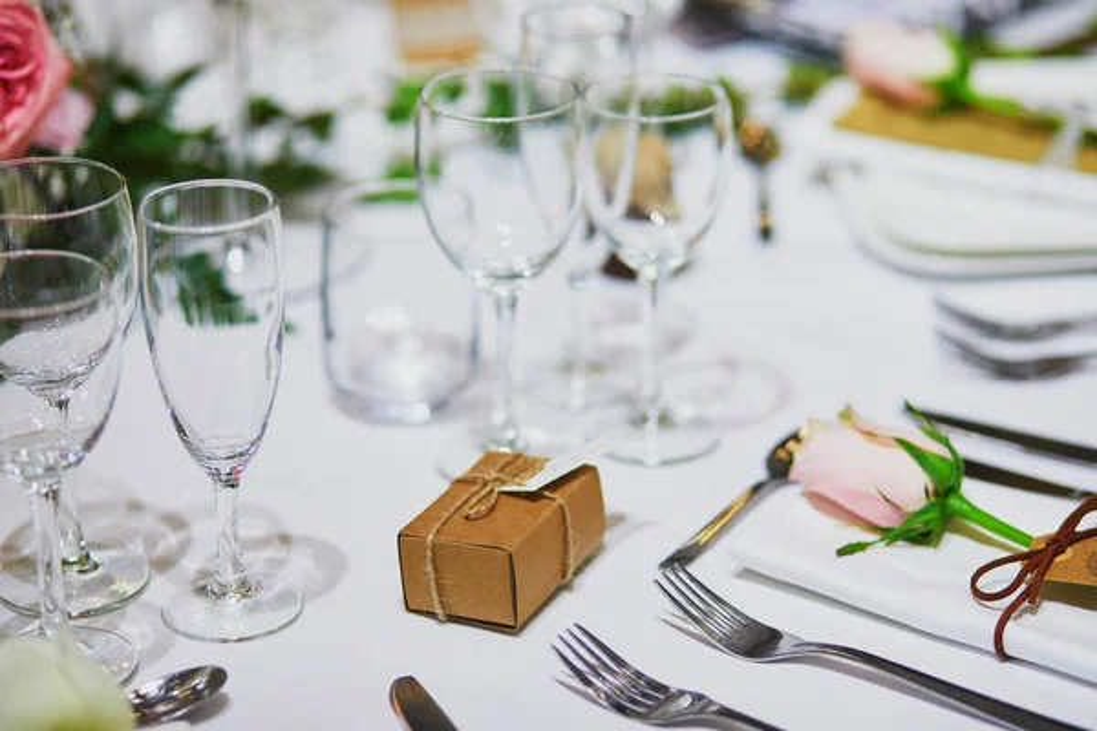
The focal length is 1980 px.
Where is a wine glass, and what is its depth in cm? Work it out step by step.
Position in the image: (218, 371)
Endpoints: (207, 181), (233, 638)
Apparent size = sqrt((233 - 207)^2 + (638 - 181)^2) = 458 px
Physical size ≈ 15.8 cm
Depth = focal length * physical size / apparent size = 1980 * 15.8 / 458 = 68.3 cm
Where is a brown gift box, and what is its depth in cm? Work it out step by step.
Position in the image: (500, 545)
Endpoints: (404, 585), (602, 503)
Apparent size = sqrt((602 - 404)^2 + (585 - 503)^2) = 214 px
Physical size ≈ 7.4 cm
Depth = focal length * physical size / apparent size = 1980 * 7.4 / 214 = 68.5 cm
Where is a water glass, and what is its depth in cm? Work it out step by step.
Position in the image: (394, 304)
Endpoints: (381, 181), (408, 423)
Apparent size = sqrt((408 - 381)^2 + (423 - 181)^2) = 244 px
Physical size ≈ 10.6 cm
Depth = focal length * physical size / apparent size = 1980 * 10.6 / 244 = 86.0 cm
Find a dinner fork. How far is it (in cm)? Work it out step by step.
Position in the image: (1021, 364)
Endpoints: (942, 340), (1088, 366)
Apparent size = sqrt((1088 - 942)^2 + (366 - 340)^2) = 148 px
Physical size ≈ 6.5 cm
Depth = focal length * physical size / apparent size = 1980 * 6.5 / 148 = 87.0 cm
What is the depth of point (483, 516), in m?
0.694
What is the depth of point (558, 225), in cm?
77.4
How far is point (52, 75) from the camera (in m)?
0.801
